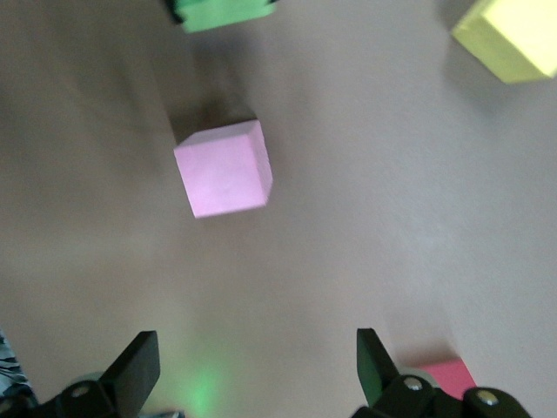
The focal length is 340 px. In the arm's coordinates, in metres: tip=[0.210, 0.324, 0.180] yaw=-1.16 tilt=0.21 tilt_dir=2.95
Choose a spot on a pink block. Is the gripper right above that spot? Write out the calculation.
Pink block: pixel (223, 161)
Going straight down, the gripper lands at: (290, 215)
Error right in the picture: about -0.050 m
Error up in the picture: about 0.064 m
Picture right, in the arm's axes = (cos(yaw), sin(yaw)) = (cos(-1.16), sin(-1.16)) = (0.399, -0.917)
Picture up, in the arm's axes = (-sin(yaw), cos(yaw)) = (0.917, 0.399)
Move = error right * picture right + error up * picture up = -0.050 * (0.399, -0.917) + 0.064 * (0.917, 0.399) = (0.039, 0.071) m
New position = tip + move = (0.210, 0.324) + (0.039, 0.071) = (0.249, 0.395) m
Length of the move = sqrt(0.039^2 + 0.071^2) = 0.081 m
Lined up (within 0.02 m)? 0.081 >= 0.02, so no
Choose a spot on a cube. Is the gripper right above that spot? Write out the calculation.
Cube: pixel (509, 34)
Going straight down, the gripper lands at: (290, 215)
Error right in the picture: about 0.155 m
Error up in the picture: about 0.152 m
Picture right, in the arm's axes = (cos(yaw), sin(yaw)) = (cos(-1.16), sin(-1.16)) = (0.399, -0.917)
Picture up, in the arm's axes = (-sin(yaw), cos(yaw)) = (0.917, 0.399)
Move = error right * picture right + error up * picture up = 0.155 * (0.399, -0.917) + 0.152 * (0.917, 0.399) = (0.201, -0.081) m
New position = tip + move = (0.210, 0.324) + (0.201, -0.081) = (0.411, 0.243) m
Length of the move = sqrt(0.201^2 + (-0.081)^2) = 0.217 m
Lined up (within 0.02 m)? 0.217 >= 0.02, so no
